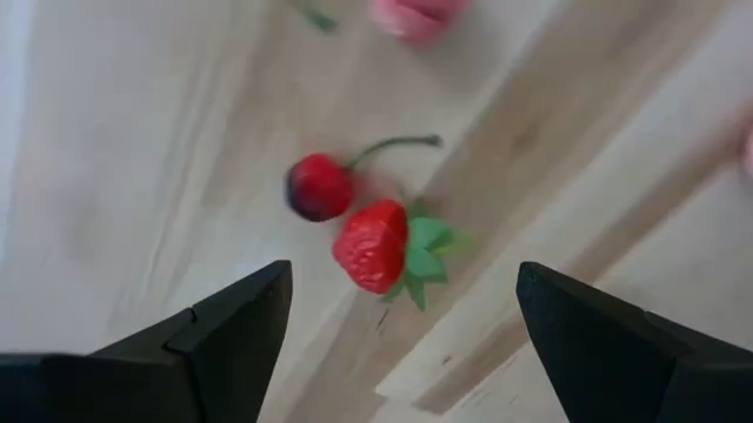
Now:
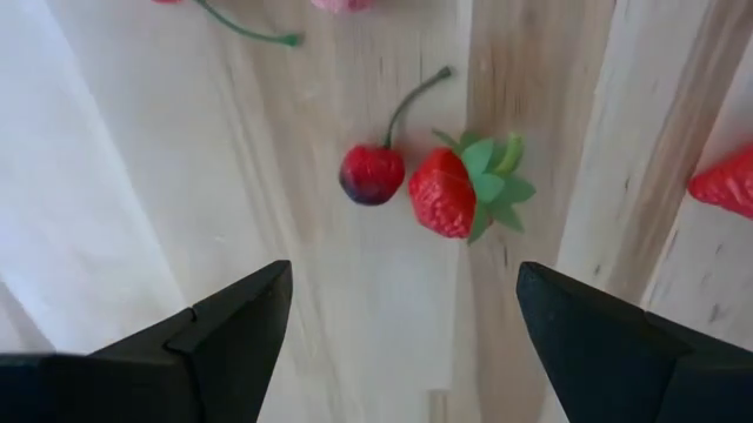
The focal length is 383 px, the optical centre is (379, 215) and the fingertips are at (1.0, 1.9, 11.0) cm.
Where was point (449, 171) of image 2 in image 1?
[393, 229]
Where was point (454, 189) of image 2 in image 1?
[388, 247]
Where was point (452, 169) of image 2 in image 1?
[396, 228]
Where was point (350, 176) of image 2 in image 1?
[299, 181]
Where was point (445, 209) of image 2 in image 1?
[371, 260]
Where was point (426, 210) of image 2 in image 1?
[354, 252]
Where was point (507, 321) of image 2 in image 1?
[350, 372]
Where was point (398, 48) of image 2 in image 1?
[409, 94]
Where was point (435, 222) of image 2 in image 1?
[355, 267]
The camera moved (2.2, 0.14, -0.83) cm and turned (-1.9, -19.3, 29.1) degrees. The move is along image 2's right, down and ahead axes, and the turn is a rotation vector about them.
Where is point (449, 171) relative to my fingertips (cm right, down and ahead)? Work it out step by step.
In image 1: (393, 229)
Lens distortion: small
Corrected for the turn = (393, 229) rotated by (1.9, 19.3, -29.1) degrees = (525, 174)
Disparity in x = 525 - 449 = 76 px
Pixels from centre = 525 - 379 = 146 px
Depth = (focal length * move right - pixels from centre * move ahead) / disparity = (383 * 2.2 - 146 * (-0.83)) / 76 = (842.6 - (-121.18)) / 76 = 963.78 / 76 = 12.7 cm
Right of the camera = (x - centre x) * depth / focal length = (449 - 379) * 12.7 / 383 = 2.3 cm
Down from the camera = (y - centre y) * depth / focal length = (171 - 215) * 12.7 / 383 = -1.5 cm
From the fingertips = (right, down, depth) - fingertips = (2.3, -1.5, 12.7) - (1.0, 1.9, 11.0) = (1.3, -3.4, 1.7) cm
If I closed now, would that point be between the fingertips? no
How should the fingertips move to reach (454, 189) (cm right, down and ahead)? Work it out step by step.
In image 1: (388, 247)
Lens distortion: small
Corrected for the turn = (388, 247) rotated by (1.9, 19.3, -29.1) degrees = (530, 194)
Disparity in x = 530 - 454 = 76 px
Pixels from centre = 530 - 379 = 151 px
Depth = (focal length * move right - pixels from centre * move ahead) / disparity = (383 * 2.2 - 151 * (-0.83)) / 76 = (842.6 - (-125.33)) / 76 = 967.93 / 76 = 12.7 cm
Right of the camera = (x - centre x) * depth / focal length = (454 - 379) * 12.7 / 383 = 2.5 cm
Down from the camera = (y - centre y) * depth / focal length = (189 - 215) * 12.7 / 383 = -0.9 cm
From the fingertips = (right, down, depth) - fingertips = (2.5, -0.9, 12.7) - (1.0, 1.9, 11.0) = (1.5, -2.8, 1.7) cm
If I closed now, would that point be between the fingertips? no
